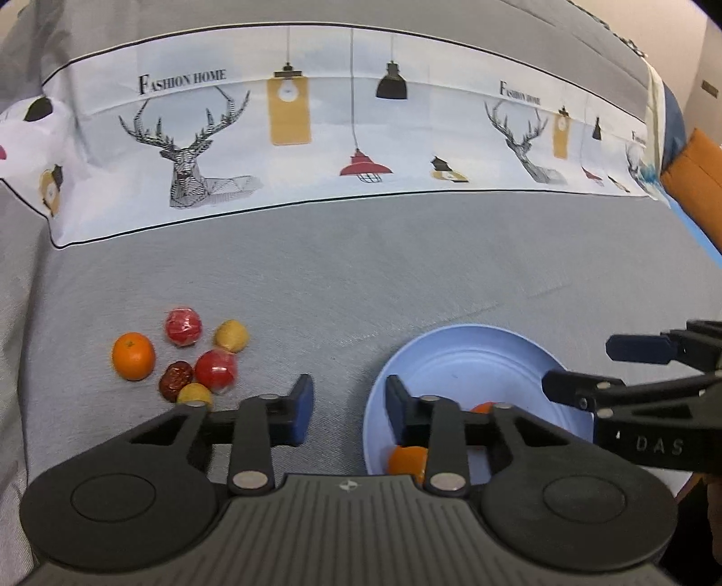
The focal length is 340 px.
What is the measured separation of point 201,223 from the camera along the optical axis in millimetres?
352

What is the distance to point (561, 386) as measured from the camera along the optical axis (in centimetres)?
15.3

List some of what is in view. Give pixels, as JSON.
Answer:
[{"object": "orange cushion", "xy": [695, 180]}]

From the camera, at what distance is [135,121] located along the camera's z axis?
0.345 metres

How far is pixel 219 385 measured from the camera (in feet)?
0.738

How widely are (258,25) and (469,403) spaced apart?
52.0cm

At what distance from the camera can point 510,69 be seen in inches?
18.90

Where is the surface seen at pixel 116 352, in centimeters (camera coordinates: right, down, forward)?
(-17.9, 3.8, 21.1)

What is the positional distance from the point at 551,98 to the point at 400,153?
415mm

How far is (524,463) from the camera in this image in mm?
62

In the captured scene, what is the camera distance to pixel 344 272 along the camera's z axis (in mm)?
328

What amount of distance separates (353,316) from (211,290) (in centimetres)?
13.2

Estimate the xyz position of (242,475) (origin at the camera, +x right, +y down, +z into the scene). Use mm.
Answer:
(-23, 36, 62)

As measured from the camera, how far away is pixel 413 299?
1.039 feet

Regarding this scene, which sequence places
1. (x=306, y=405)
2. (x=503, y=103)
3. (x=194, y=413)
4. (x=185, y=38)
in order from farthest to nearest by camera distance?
1. (x=503, y=103)
2. (x=185, y=38)
3. (x=306, y=405)
4. (x=194, y=413)

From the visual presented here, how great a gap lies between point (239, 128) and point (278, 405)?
1.417ft

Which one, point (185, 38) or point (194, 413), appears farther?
point (185, 38)

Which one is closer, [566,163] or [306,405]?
[306,405]
